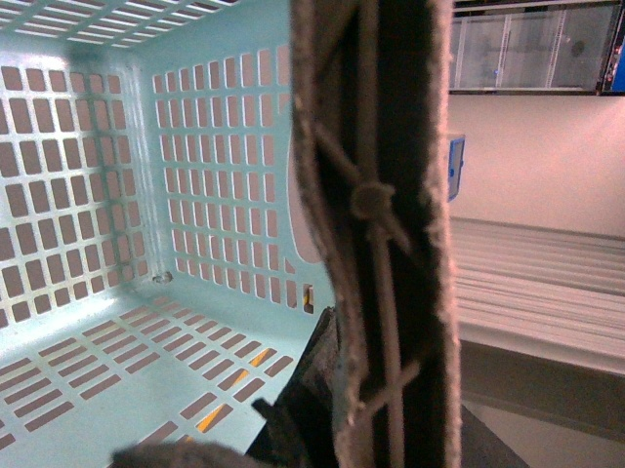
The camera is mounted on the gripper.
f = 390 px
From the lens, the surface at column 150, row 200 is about 331 millimetres away.
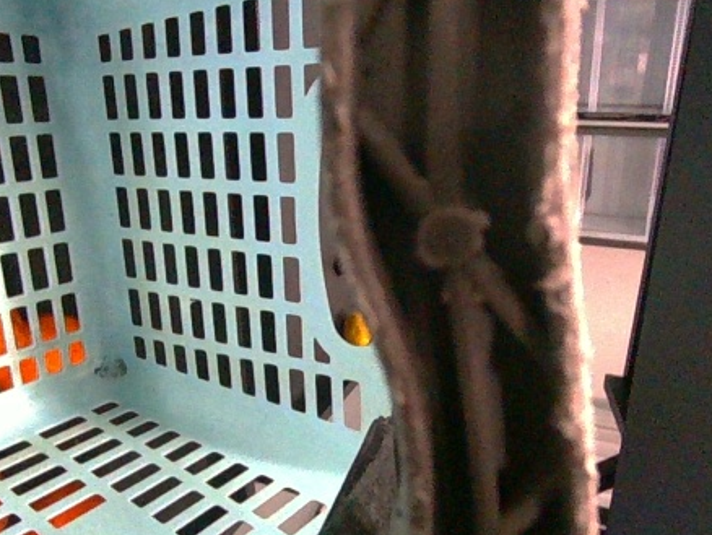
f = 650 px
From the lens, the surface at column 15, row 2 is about 289 millimetres away.
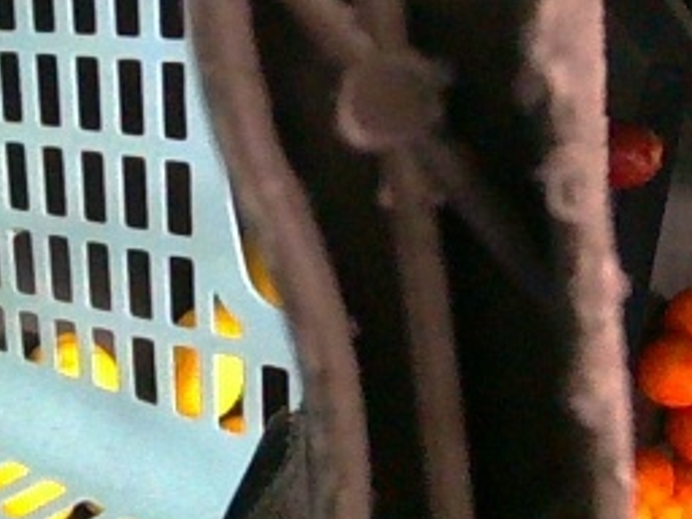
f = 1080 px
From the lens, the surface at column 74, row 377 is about 320 millimetres away.
